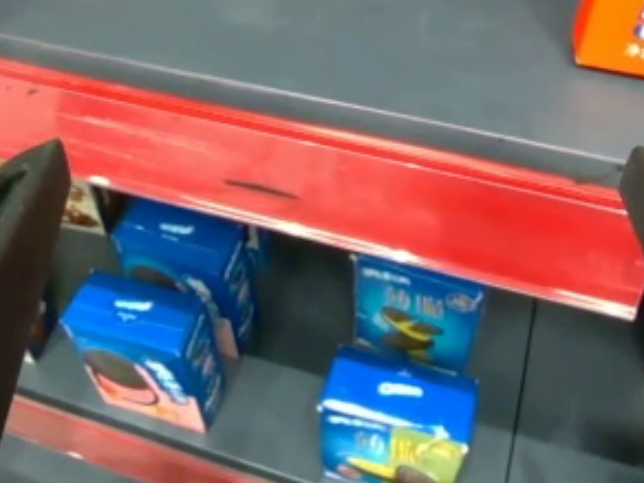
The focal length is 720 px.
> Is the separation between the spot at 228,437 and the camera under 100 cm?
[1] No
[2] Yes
[2]
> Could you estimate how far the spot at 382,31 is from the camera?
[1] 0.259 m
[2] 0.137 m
[1]
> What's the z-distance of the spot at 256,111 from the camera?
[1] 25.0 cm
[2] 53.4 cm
[1]
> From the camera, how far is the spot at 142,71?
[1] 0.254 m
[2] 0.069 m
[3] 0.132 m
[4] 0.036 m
[1]
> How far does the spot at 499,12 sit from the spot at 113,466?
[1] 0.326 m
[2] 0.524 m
[2]
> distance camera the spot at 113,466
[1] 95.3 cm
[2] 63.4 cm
[2]
